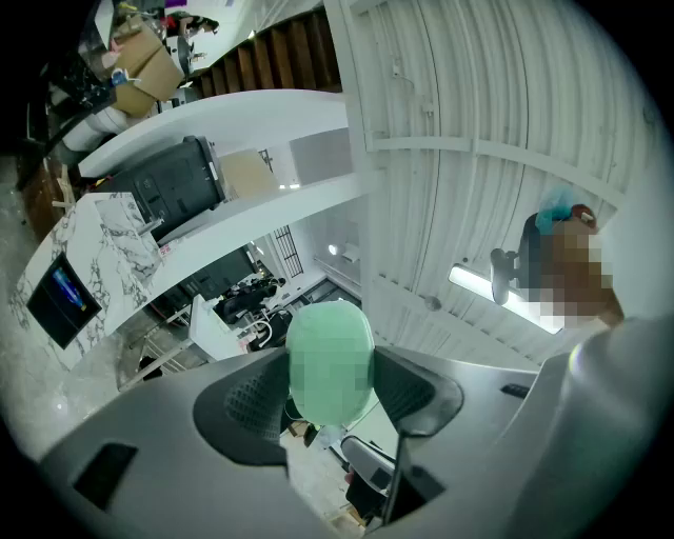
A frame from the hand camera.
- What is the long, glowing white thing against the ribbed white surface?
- It is a ceiling light.
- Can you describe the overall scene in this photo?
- This is a wide, round fisheye view of a cluttered indoor space, with a ribbed white ceiling, marble-patterned surfaces and various items around the room. A grey gripper fills the lower part of the picture and holds a pale green object between its dark pads. Some areas of the picture are pixelated.
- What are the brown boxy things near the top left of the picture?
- They look like cardboard boxes.
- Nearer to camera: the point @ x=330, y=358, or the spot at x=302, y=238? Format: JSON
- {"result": "point @ x=330, y=358"}
